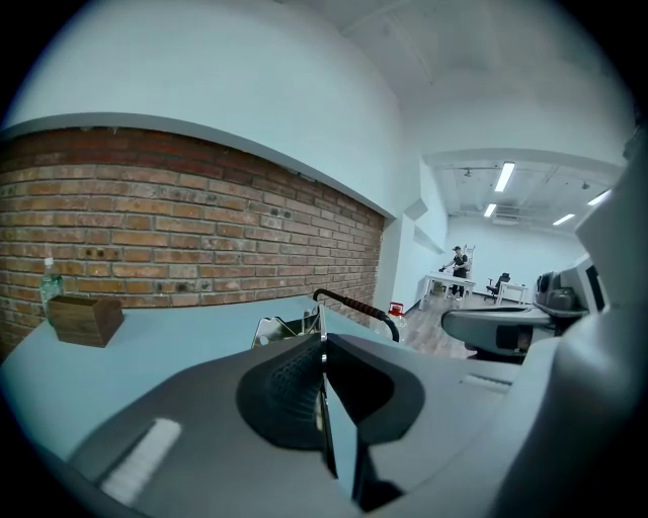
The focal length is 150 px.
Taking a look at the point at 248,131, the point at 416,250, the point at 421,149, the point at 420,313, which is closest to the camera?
the point at 248,131

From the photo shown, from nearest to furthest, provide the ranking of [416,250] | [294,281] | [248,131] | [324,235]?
[248,131]
[294,281]
[324,235]
[416,250]

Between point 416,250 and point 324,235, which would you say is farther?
point 416,250

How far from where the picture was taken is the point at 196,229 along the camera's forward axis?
47.2 cm

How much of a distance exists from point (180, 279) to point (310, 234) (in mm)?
644

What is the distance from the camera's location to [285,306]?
2.221 feet

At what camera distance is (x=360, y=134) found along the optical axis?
0.819 metres

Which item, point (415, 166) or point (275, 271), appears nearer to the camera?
point (275, 271)

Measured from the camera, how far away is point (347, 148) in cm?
75.8

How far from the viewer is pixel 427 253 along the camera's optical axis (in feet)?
9.782

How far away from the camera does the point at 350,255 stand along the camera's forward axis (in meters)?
1.118

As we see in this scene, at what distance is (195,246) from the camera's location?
477 millimetres

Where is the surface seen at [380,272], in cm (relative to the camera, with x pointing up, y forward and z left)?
(-13.8, 142.7, -55.5)

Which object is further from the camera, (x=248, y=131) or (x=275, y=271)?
(x=275, y=271)

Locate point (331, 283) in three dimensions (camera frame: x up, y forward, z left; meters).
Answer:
(-0.170, 1.014, -0.058)

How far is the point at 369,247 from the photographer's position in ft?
4.196

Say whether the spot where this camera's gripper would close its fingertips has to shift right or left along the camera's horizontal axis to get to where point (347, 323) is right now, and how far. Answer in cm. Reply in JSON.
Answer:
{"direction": "right", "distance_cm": 9.2}

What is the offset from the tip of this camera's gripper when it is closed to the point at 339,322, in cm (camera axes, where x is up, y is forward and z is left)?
(-20.4, 47.7, -5.9)

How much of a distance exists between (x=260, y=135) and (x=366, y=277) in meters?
1.226

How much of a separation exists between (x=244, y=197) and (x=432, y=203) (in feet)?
10.036

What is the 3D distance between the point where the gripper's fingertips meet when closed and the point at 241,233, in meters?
0.617

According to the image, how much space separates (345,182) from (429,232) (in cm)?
228.4

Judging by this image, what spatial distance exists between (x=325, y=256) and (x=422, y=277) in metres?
2.919

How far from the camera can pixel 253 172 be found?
1.904 feet

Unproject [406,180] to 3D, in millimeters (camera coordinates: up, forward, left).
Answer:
(722, 1219, -770)

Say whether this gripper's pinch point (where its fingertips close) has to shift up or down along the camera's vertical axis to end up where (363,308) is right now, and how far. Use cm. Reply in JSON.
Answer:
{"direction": "down", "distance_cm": 14.3}

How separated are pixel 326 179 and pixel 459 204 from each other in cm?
568.8
